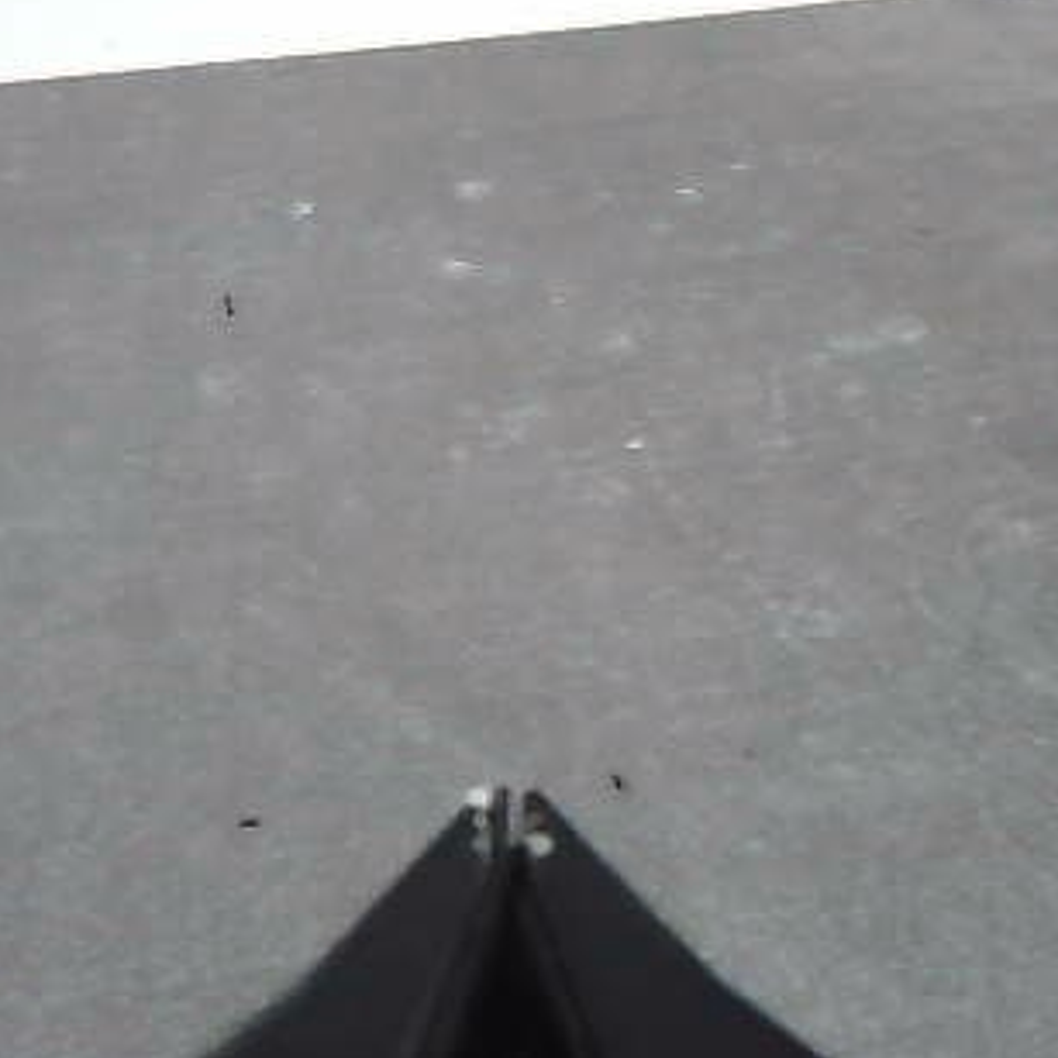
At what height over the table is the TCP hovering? Approx. 12.0 centimetres
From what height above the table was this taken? Approx. 21.5 centimetres
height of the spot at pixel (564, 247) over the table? Approx. 0.0 centimetres
